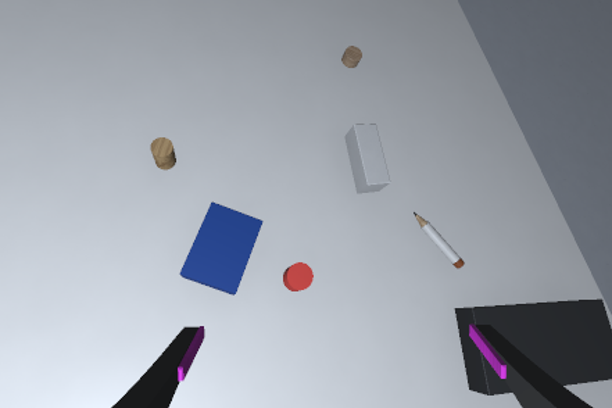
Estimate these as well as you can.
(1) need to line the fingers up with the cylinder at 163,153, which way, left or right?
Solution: left
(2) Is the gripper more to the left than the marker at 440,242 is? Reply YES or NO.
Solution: YES.
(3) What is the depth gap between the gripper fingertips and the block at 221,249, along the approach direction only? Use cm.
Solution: 25.9
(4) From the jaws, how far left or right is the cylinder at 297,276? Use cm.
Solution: left 2.5
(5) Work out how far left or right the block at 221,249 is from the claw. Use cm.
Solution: left 10.8
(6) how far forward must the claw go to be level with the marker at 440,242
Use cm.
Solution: 36.0
